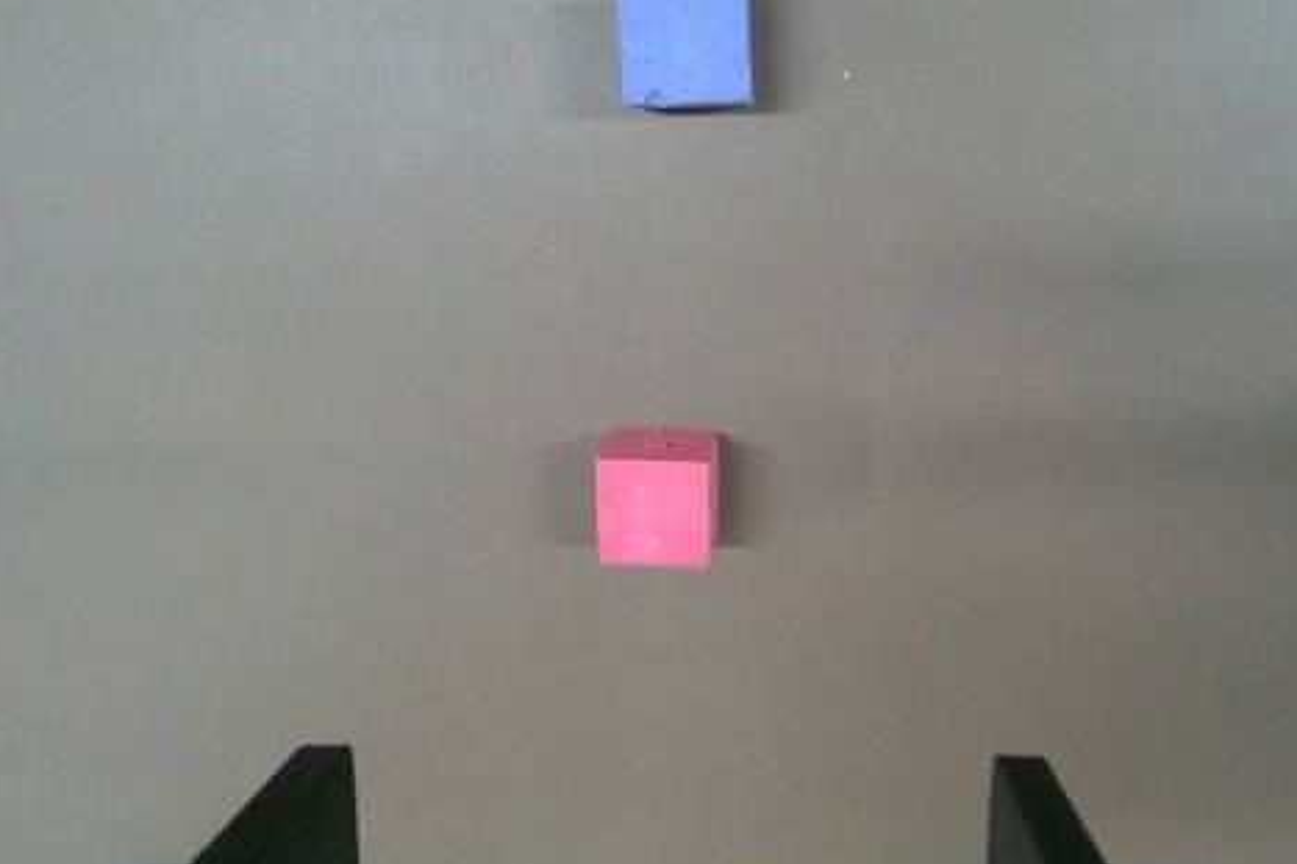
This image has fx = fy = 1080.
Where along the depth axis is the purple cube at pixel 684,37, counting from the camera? 51.1 cm
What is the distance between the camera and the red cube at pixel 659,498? 56.8 cm
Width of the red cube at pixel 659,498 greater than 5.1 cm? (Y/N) Y
